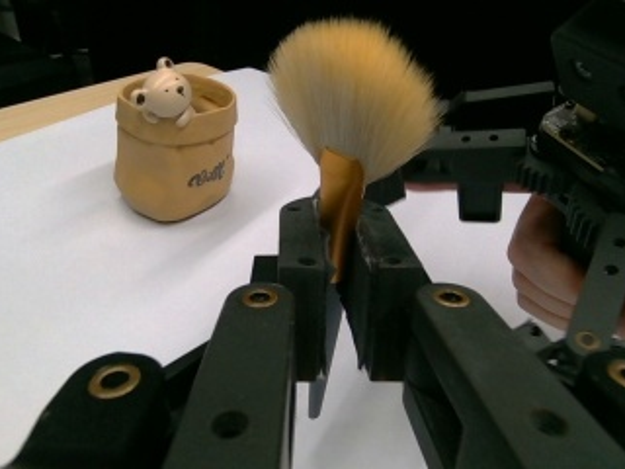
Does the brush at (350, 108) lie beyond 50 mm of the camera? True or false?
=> true
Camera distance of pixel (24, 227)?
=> I'd say 266 mm.
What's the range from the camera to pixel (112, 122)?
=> I'd estimate 388 mm.
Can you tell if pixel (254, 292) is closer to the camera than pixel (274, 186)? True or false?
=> true
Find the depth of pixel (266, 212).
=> 323 mm from the camera.
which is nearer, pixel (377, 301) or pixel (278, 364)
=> Pixel (278, 364), I think.
